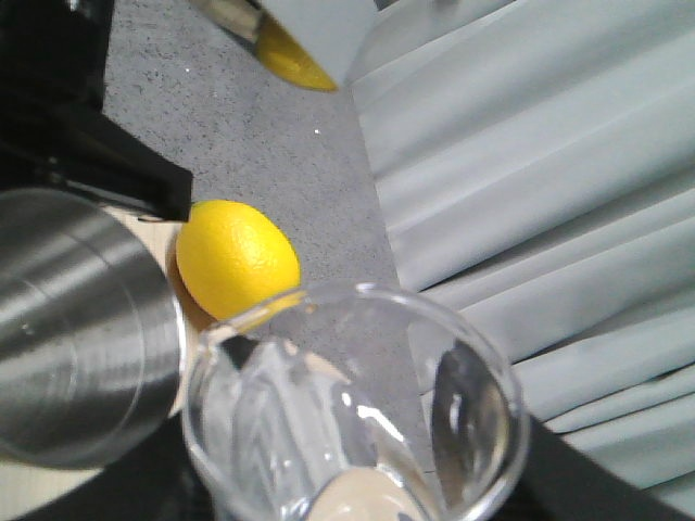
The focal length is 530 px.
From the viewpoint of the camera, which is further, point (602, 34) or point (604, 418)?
point (602, 34)

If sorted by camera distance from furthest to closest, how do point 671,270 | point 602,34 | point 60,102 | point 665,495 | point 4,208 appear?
point 602,34 → point 671,270 → point 665,495 → point 60,102 → point 4,208

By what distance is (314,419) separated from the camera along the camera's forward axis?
90mm

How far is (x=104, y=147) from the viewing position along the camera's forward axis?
14.1 cm

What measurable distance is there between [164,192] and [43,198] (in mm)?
83

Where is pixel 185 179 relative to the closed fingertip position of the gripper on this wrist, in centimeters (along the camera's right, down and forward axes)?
(-5.6, -5.5, 5.9)

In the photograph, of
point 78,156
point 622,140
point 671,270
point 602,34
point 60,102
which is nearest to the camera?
point 60,102

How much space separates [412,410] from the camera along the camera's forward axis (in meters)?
0.099

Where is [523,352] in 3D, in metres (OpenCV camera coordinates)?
(0.194, 0.116, 0.601)

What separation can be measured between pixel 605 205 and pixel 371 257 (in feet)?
0.892

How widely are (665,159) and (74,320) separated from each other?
0.617 m

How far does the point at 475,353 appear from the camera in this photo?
101mm

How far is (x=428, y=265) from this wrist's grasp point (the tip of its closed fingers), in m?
0.574

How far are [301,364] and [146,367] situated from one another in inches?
1.20

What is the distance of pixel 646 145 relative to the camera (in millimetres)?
573

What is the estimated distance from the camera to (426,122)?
2.473ft

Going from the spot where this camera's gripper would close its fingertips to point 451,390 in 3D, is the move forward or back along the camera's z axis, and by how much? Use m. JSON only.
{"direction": "back", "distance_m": 0.022}

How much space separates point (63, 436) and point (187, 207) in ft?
0.324

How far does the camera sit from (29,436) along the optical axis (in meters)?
0.088

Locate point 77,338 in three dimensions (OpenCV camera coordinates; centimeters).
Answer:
(-4.9, 1.6, 9.6)

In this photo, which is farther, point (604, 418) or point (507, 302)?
point (507, 302)

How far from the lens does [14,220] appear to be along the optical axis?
87 millimetres

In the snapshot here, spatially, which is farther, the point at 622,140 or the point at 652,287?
the point at 622,140

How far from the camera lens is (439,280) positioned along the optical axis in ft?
2.231

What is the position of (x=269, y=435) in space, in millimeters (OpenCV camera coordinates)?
(-13, 31, 87)

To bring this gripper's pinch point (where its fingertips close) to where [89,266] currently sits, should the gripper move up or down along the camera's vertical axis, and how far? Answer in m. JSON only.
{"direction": "up", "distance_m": 0.029}

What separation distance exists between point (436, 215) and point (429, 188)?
52 mm
